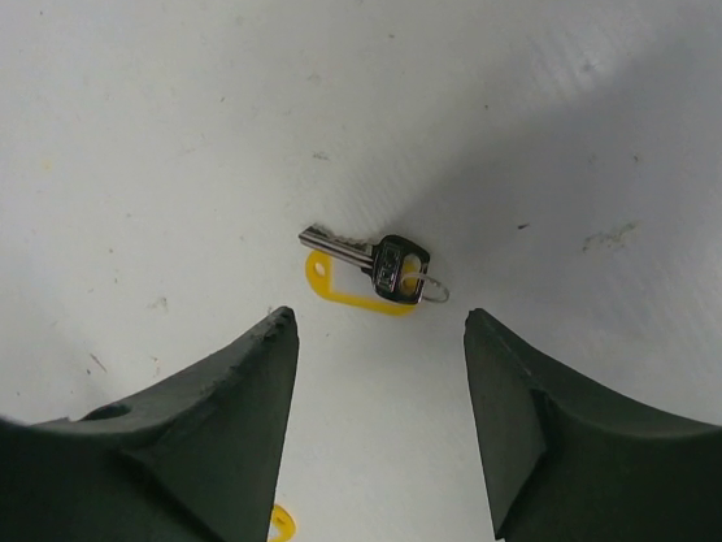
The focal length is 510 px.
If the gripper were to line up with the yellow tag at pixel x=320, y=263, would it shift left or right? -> Left for the yellow tag at pixel x=320, y=263.
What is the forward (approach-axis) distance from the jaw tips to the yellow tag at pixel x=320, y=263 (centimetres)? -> 4.3cm in the pointing direction.
